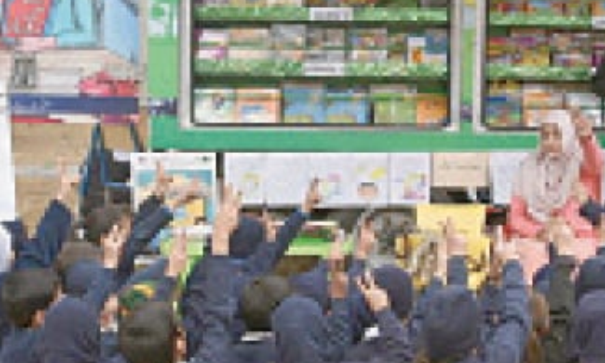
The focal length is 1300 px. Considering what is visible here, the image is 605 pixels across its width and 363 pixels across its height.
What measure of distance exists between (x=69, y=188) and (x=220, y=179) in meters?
1.38

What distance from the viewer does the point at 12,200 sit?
7.48m

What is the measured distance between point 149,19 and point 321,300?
2.54m

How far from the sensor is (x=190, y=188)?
684cm

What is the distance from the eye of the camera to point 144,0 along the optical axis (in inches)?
281

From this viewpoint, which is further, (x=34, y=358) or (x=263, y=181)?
(x=263, y=181)

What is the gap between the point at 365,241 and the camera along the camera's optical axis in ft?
16.3

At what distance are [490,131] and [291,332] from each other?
318cm

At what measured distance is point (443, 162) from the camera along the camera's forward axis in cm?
715

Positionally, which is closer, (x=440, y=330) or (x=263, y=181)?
(x=440, y=330)

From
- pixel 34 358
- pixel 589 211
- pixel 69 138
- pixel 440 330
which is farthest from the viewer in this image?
pixel 69 138

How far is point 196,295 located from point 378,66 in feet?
8.59

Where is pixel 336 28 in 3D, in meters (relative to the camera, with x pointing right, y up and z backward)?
(0.19, 0.87, -7.43)

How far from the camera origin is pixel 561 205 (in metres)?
6.86

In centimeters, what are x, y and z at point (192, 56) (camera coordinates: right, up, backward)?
(-59, 68, -723)

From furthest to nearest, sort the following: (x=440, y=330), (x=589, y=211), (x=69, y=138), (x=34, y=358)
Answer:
(x=69, y=138)
(x=589, y=211)
(x=34, y=358)
(x=440, y=330)

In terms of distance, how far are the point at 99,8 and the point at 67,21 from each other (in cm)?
19

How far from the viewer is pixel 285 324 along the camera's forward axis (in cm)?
437

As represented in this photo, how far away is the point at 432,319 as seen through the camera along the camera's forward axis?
4212mm

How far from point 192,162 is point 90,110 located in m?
0.77

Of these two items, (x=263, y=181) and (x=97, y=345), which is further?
(x=263, y=181)

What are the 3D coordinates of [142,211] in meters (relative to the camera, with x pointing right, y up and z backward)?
(-0.72, -0.13, -6.10)

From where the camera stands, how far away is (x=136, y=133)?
7942 millimetres
